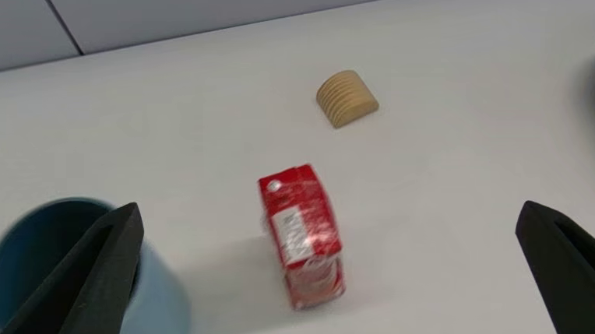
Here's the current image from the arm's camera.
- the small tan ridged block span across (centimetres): 3
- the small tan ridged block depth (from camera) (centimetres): 35
